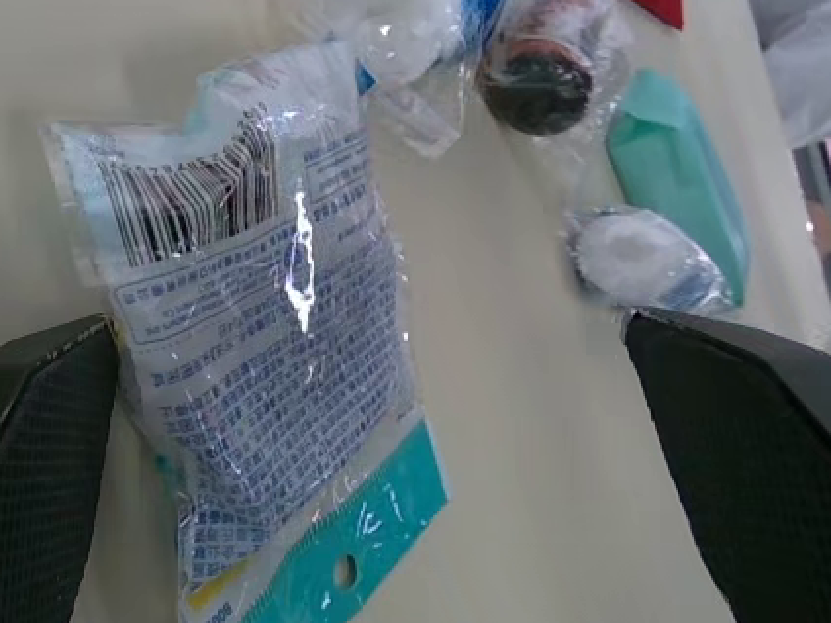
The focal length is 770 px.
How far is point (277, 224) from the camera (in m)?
0.11
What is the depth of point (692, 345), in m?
0.09
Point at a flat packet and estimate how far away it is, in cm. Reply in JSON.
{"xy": [245, 379], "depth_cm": 10.3}
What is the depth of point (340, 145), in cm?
12.3
